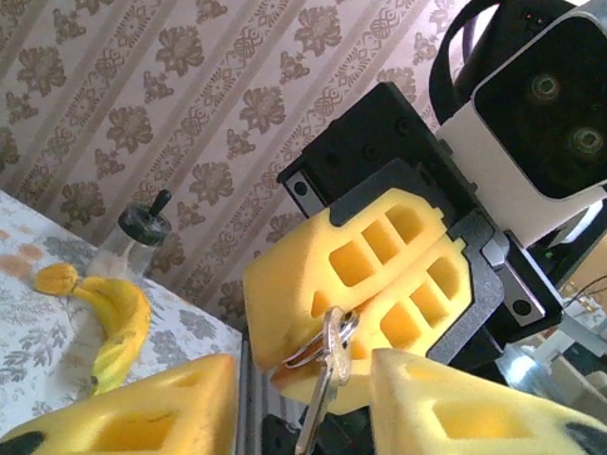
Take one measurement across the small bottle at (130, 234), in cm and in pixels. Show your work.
True size ≈ 5.4 cm
Endpoints: (116, 225), (154, 250)
Apparent size = √((154 - 116)² + (250 - 225)²) = 45 px
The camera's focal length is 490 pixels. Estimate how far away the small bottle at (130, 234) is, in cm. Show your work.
Depth = focal length × true size / apparent size = 490 × 5.4 / 45 = 58.8 cm
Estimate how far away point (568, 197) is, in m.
0.14
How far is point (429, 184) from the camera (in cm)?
15.5
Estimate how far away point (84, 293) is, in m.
0.56
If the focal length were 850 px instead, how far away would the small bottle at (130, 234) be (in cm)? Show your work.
Depth = focal length × true size / apparent size = 850 × 5.4 / 45 = 102.0 cm
